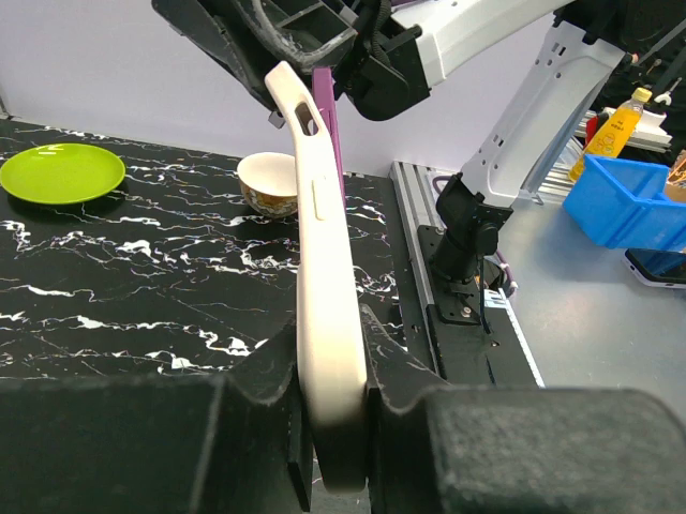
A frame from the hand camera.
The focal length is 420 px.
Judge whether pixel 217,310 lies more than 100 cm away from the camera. no
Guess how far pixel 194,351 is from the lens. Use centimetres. approx. 44.4 cm
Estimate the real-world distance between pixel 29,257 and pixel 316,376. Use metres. approx. 0.547 m
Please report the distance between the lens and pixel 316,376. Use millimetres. approx. 80 mm
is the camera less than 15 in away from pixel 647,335 no
